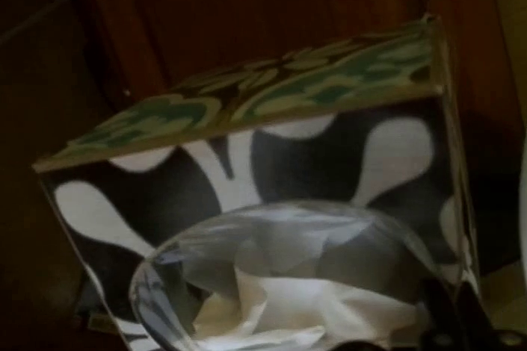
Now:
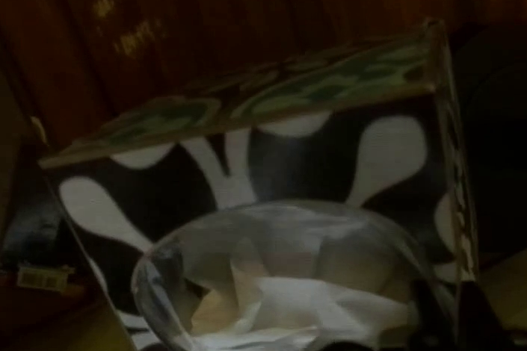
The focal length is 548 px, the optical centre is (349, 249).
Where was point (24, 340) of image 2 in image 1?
out of view
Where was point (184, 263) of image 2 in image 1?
moved
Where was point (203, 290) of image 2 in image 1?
moved
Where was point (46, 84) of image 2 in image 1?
hidden
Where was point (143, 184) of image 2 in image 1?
moved
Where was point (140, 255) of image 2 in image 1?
moved
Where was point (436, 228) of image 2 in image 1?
moved
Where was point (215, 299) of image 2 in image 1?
moved
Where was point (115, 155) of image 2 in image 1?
moved
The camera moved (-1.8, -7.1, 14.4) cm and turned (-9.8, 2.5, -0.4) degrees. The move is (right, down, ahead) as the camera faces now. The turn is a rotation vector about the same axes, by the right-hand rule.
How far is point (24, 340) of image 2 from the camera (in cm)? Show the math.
Same point in image 1: out of view, so can't triangulate
Depth ≈ 75.1 cm
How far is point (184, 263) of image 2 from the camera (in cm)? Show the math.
Same point in image 1: it moved, so can't triangulate
Depth ≈ 16.3 cm
